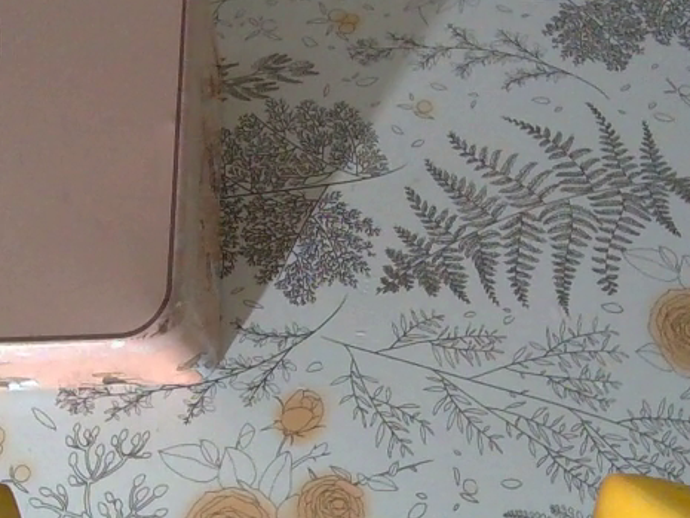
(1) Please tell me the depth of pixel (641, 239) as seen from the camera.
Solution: 27.7 cm.
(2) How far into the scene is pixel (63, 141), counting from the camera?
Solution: 18.3 cm.
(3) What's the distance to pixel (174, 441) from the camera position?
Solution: 23.1 cm.
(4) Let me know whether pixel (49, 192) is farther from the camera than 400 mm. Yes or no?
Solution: No.
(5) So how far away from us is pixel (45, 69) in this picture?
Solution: 19.3 cm.
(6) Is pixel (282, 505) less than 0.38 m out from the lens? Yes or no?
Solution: Yes.
